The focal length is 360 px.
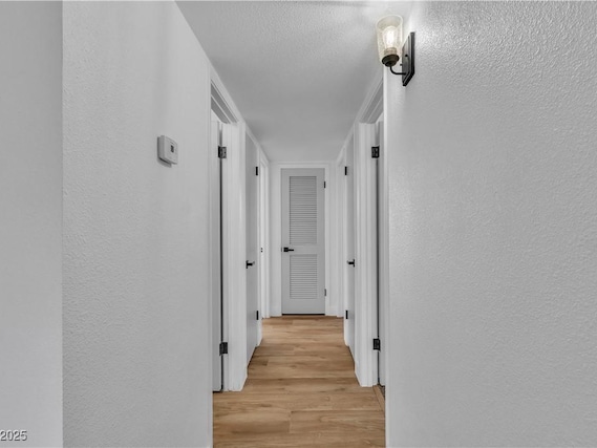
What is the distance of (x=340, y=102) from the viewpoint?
256cm

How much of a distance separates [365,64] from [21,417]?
6.50 ft

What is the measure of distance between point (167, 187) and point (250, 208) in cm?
196

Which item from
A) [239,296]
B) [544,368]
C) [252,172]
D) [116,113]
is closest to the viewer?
[544,368]

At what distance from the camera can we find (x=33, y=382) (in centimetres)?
80

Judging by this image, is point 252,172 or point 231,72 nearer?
point 231,72

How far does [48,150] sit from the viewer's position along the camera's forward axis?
2.56 ft

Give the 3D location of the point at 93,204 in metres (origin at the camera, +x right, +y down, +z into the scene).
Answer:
(-0.50, -0.05, 0.89)

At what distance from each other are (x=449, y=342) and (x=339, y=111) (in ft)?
6.95

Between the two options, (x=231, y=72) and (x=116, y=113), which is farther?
(x=231, y=72)

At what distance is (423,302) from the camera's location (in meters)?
1.26

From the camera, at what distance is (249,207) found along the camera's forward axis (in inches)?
128

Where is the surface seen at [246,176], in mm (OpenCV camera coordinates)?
(-439, -396, 3012)

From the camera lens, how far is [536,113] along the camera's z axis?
2.11 ft

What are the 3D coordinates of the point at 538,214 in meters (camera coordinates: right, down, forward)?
(0.43, -0.02, 0.64)

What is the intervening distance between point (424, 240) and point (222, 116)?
1794mm

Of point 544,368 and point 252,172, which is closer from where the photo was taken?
point 544,368

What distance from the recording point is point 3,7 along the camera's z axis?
31.2 inches

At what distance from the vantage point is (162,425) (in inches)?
51.4

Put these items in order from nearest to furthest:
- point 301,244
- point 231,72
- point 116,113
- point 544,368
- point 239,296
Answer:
point 544,368 → point 116,113 → point 231,72 → point 239,296 → point 301,244

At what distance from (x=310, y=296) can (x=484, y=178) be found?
13.7 ft

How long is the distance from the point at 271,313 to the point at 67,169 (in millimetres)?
4218

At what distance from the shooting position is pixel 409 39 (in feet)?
4.43
